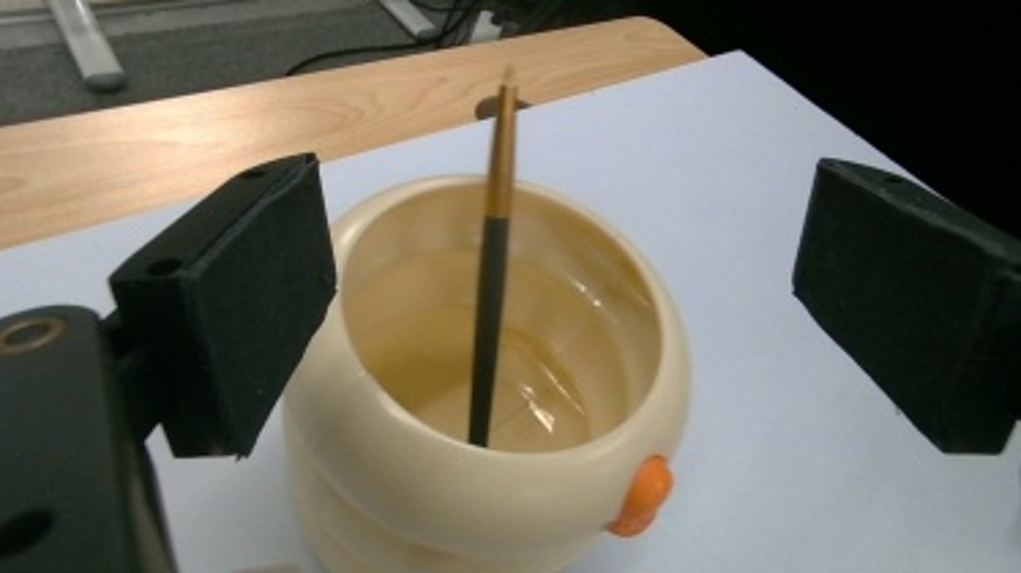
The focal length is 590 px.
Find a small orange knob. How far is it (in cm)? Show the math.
Pixel: (651, 487)
Edge pixels: (624, 536), (664, 459)
Size in pixels = √((664 - 624)² + (536 - 459)²) = 87 px
Actual size ≈ 2.0 cm
Depth = focal length · actual size / size in pixels = 590 · 2.0 / 87 = 13.6 cm
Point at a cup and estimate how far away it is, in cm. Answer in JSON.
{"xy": [419, 500], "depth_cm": 11.3}
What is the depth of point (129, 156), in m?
0.289
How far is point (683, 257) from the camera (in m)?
0.319
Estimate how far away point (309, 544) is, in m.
0.182
